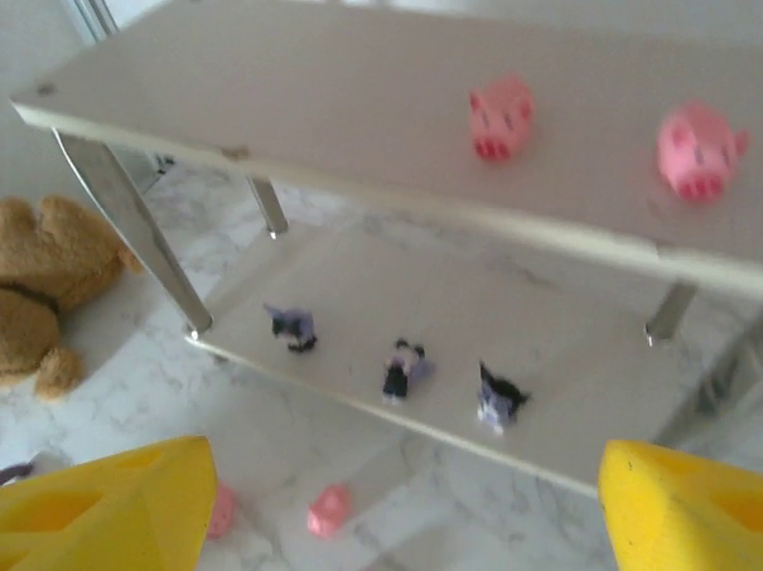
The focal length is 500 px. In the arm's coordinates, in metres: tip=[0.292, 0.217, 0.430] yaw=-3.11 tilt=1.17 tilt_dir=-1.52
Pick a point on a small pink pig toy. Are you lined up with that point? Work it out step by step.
Small pink pig toy: at (502, 105)
Where the gripper would land if lowered vertically: (419, 551)
Gap right in the picture ≈ 0.045 m
Gap up in the picture ≈ 0.186 m
Picture right, in the arm's axes = (cos(yaw), sin(yaw)) = (cos(-3.11), sin(-3.11)) = (-1.000, -0.032)
Picture up, in the arm's axes = (-sin(yaw), cos(yaw)) = (0.032, -1.000)
Move = gap right · picture right + gap up · picture up = 0.045 · (-1.000, -0.032) + 0.186 · (0.032, -1.000) = (-0.039, -0.187) m
New position = tip + move = (0.292, 0.217) + (-0.039, -0.187) = (0.253, 0.030) m
Distance to move = √((-0.039)² + (-0.187)²) = 0.191 m
Lined up (within 0.02 m)? 0.191 ≥ 0.02, so no
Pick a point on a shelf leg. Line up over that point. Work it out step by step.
Shelf leg: at (99, 170)
Where the gripper would land if lowered vertically: (419, 551)
Gap right in the picture ≈ -0.243 m
Gap up in the picture ≈ 0.276 m
Picture right, in the arm's axes = (cos(yaw), sin(yaw)) = (cos(-3.11), sin(-3.11)) = (-1.000, -0.032)
Picture up, in the arm's axes = (-sin(yaw), cos(yaw)) = (0.032, -1.000)
Move = gap right · picture right + gap up · picture up = -0.243 · (-1.000, -0.032) + 0.276 · (0.032, -1.000) = (0.252, -0.268) m
New position = tip + move = (0.292, 0.217) + (0.252, -0.268) = (0.544, -0.051) m
Distance to move = √(0.252² + (-0.268)²) = 0.368 m
Lined up before moving (within 0.02 m)? 0.368 ≥ 0.02, so no
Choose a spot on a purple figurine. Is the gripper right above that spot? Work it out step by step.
Purple figurine: at (293, 324)
Where the gripper would land if lowered vertically: (419, 551)
Gap right in the picture ≈ -0.125 m
Gap up in the picture ≈ 0.247 m
Picture right, in the arm's axes = (cos(yaw), sin(yaw)) = (cos(-3.11), sin(-3.11)) = (-1.000, -0.032)
Picture up, in the arm's axes = (-sin(yaw), cos(yaw)) = (0.032, -1.000)
Move = gap right · picture right + gap up · picture up = -0.125 · (-1.000, -0.032) + 0.247 · (0.032, -1.000) = (0.133, -0.243) m
New position = tip + move = (0.292, 0.217) + (0.133, -0.243) = (0.425, -0.026) m
Distance to move = √(0.133² + (-0.243)²) = 0.277 m
Lined up (within 0.02 m)? 0.277 ≥ 0.02, so no
